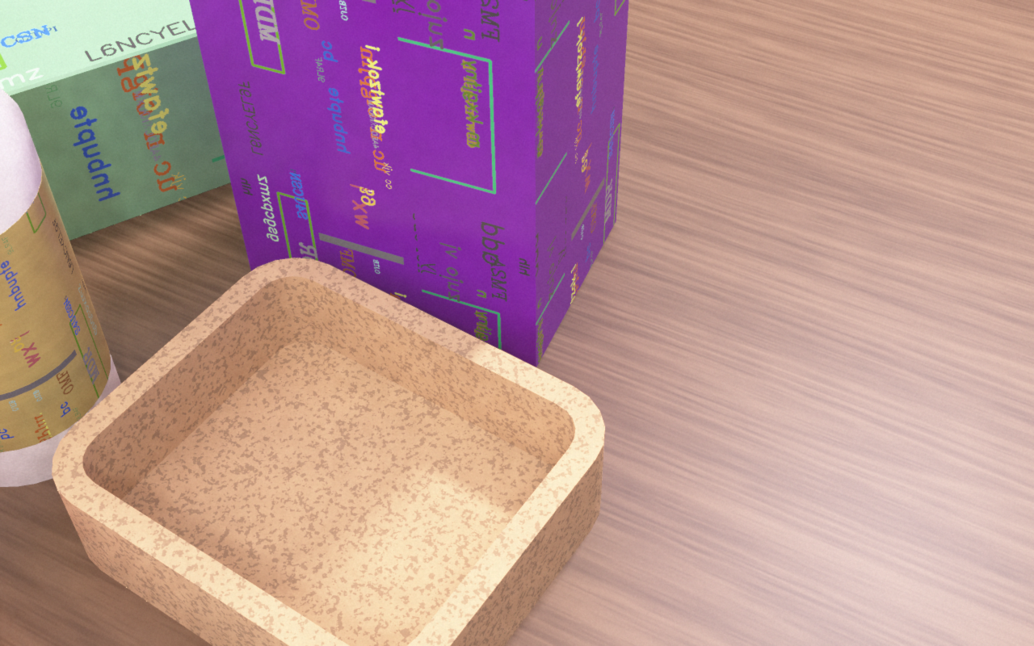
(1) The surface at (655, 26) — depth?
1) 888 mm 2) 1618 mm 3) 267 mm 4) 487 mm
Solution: 4
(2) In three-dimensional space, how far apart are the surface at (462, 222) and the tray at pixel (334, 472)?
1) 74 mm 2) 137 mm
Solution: 1
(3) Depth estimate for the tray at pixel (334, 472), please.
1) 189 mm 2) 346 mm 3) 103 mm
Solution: 2
